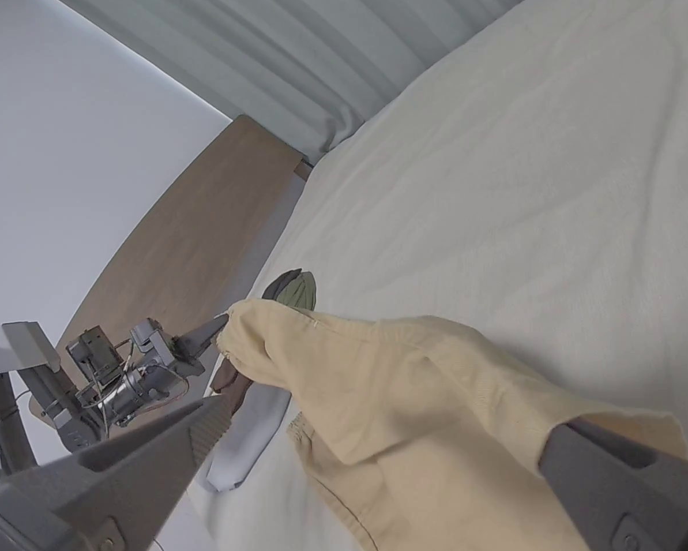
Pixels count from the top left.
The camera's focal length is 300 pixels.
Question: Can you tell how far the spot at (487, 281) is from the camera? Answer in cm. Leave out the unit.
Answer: 28

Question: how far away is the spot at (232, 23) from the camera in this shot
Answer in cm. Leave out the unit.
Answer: 97

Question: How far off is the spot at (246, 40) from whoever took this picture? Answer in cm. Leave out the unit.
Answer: 102

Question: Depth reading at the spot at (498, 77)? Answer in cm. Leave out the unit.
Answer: 48

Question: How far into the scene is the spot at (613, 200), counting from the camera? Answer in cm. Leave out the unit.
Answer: 20

